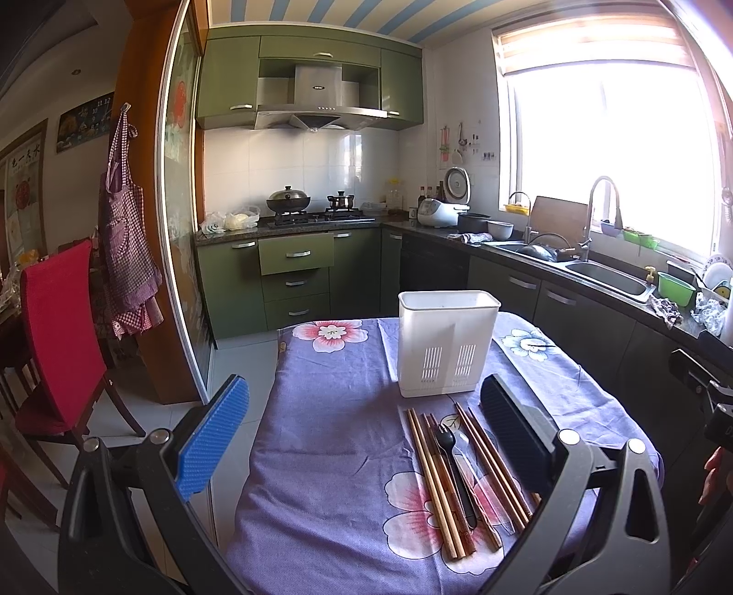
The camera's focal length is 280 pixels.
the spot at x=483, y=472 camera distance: 11 in
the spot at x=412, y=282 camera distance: 67 in
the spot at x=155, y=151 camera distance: 31 in
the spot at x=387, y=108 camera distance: 72 in
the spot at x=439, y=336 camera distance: 15 in
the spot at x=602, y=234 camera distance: 39 in
